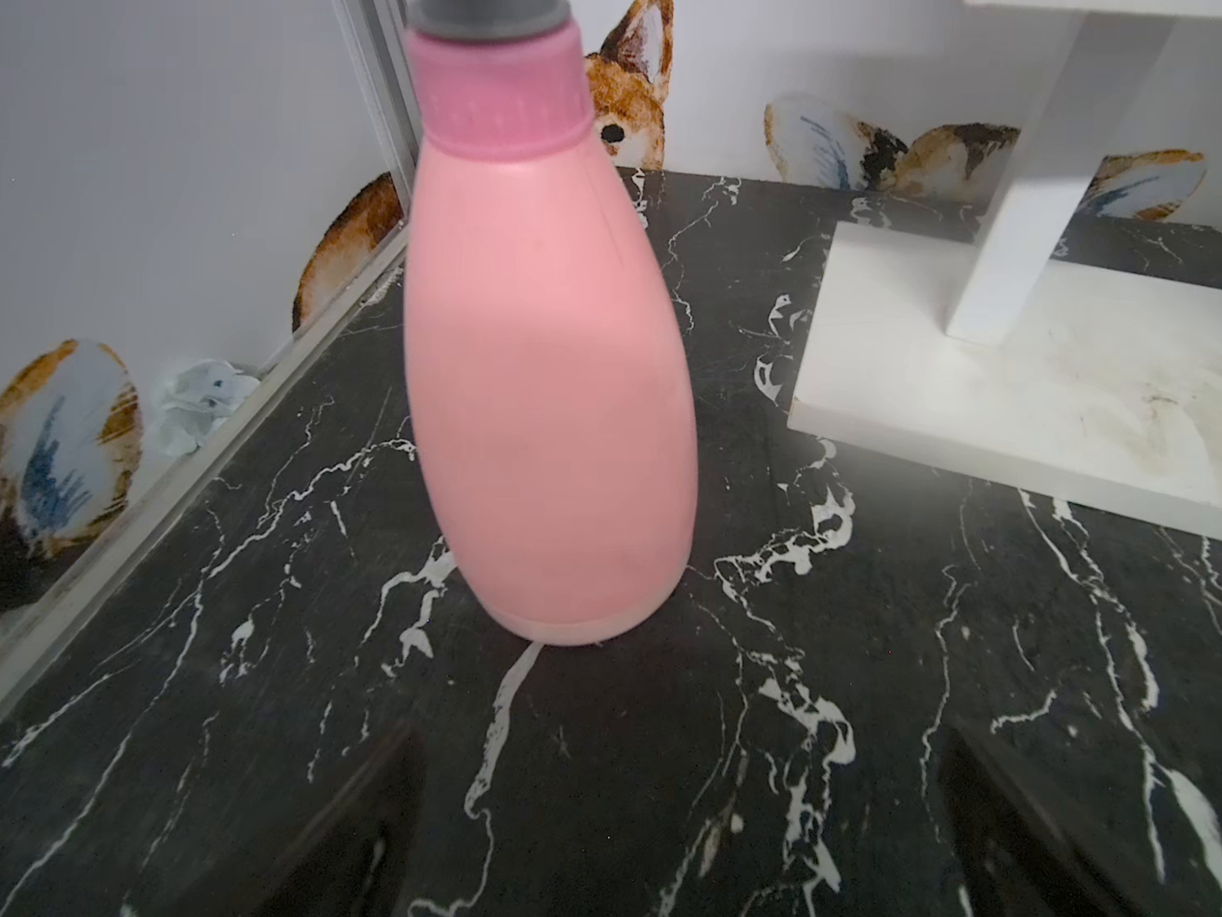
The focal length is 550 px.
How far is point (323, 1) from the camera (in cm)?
32.0
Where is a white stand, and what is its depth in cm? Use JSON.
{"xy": [1123, 394], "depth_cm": 23.0}
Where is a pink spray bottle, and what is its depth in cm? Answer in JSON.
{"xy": [541, 333], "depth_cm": 10.1}
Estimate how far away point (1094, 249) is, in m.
0.333
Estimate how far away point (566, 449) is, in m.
0.115
